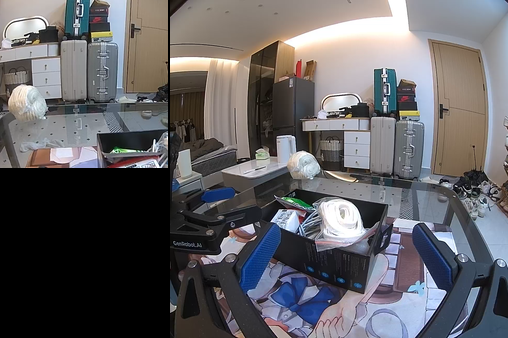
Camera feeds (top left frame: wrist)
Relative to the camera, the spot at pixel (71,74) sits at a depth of 1.9 metres.
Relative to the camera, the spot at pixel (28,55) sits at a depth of 1.9 metres.
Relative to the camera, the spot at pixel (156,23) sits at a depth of 2.3 metres.
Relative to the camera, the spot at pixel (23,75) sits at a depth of 2.0 metres.
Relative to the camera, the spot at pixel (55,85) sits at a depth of 2.0 metres.
